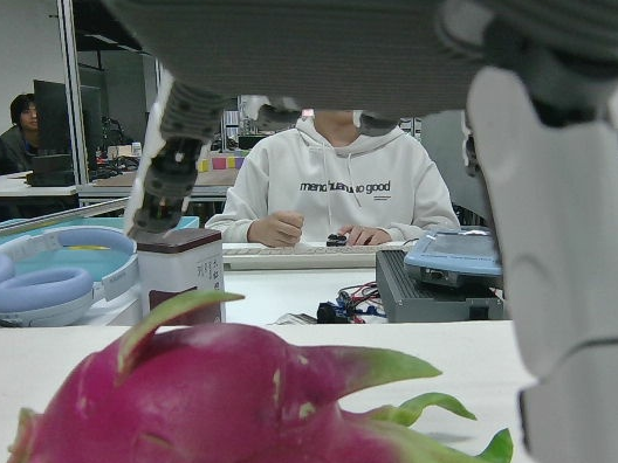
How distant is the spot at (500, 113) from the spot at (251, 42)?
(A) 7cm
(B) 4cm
B
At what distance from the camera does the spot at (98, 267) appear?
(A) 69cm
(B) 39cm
A
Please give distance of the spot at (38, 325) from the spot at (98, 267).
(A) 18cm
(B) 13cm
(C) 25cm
A
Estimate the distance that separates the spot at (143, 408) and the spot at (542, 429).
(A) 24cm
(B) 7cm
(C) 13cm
C
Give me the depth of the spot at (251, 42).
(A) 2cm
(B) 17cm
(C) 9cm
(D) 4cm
C
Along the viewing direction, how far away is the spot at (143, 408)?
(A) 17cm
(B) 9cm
A
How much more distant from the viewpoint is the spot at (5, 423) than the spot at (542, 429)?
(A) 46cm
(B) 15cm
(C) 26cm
C
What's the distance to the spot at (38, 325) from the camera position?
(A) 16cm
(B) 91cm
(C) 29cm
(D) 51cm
D
